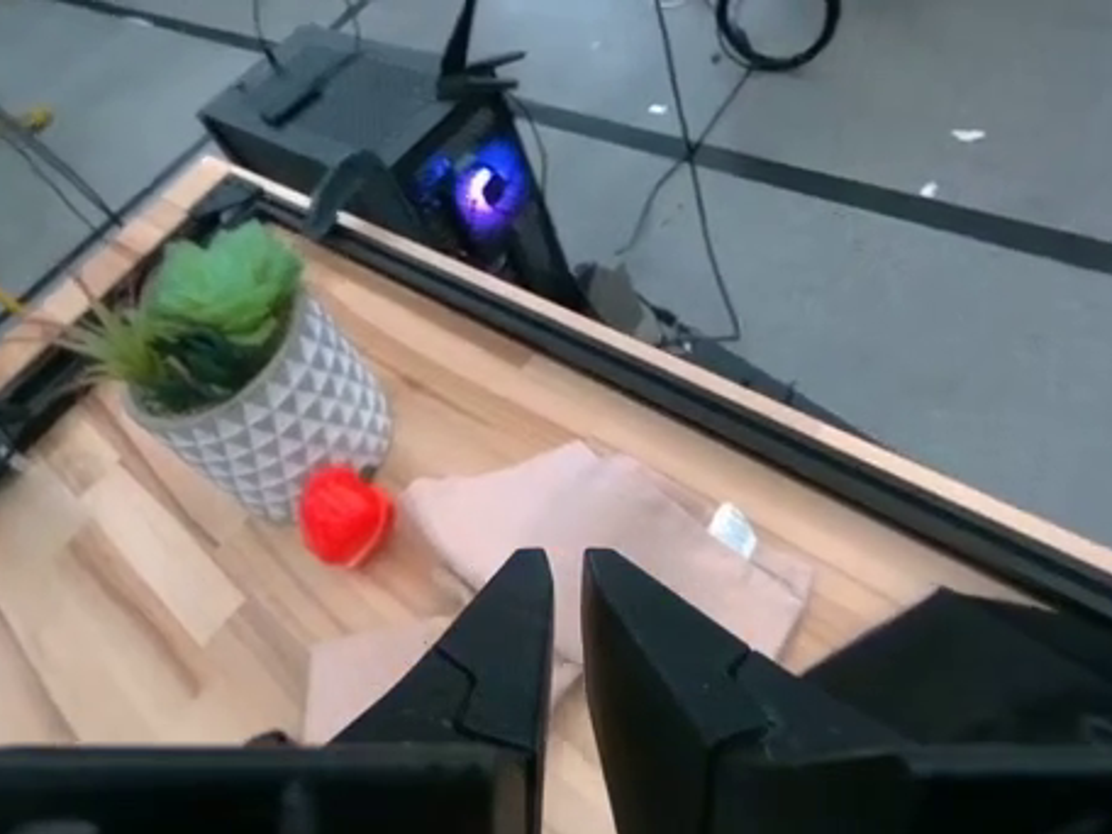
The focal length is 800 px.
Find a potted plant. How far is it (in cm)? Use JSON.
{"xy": [228, 342], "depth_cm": 44.7}
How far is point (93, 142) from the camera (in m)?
3.135
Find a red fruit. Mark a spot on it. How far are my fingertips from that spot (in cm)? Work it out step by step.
Where the fingertips would meet: pixel (574, 581), depth ≈ 10.9 cm
Red fruit: pixel (345, 515), depth ≈ 48.2 cm
Forward = object depth - fingertip depth = 48.2 - 10.9 = 37.3 cm
Right of the fingertips ≈ -10.2 cm
Down from the fingertips ≈ 2.4 cm
Straight-line distance = √(forward² + right² + down²) = √(37.3² + (-10.2)² + 2.4²) = 38.7 cm
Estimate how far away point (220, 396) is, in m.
0.451
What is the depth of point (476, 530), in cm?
44.7
